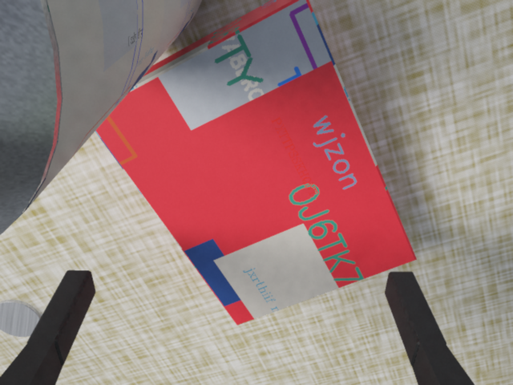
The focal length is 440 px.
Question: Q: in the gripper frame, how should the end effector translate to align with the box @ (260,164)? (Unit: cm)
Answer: I'd say 0.7 centimeters right and 2.9 centimeters up.

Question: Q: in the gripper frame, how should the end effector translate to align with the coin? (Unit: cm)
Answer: I'd say 11.8 centimeters left and 7.4 centimeters down.

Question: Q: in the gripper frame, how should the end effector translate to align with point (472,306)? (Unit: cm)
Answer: I'd say 11.6 centimeters right and 6.6 centimeters down.

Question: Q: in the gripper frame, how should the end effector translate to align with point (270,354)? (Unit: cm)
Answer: I'd say 1.3 centimeters right and 10.2 centimeters down.

